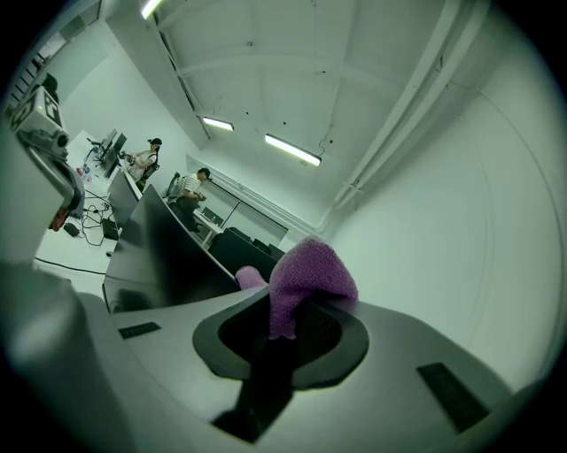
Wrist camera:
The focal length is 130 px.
1. How far away from the viewer does the surface at (325, 204) sit (m)?
3.51
2. Need depth of the surface at (221, 205) from the camera. I need it in m.
4.12
3. Judging from the image, how far is the surface at (325, 204) from the surface at (295, 146) (m)?
1.83
4. What's the range from the camera to the surface at (295, 146) (m)?
2.21
5. Find the depth of the surface at (215, 223). I need it in m.
3.83
6. Can you tell how far the surface at (182, 215) is from the camera (m)?
1.29
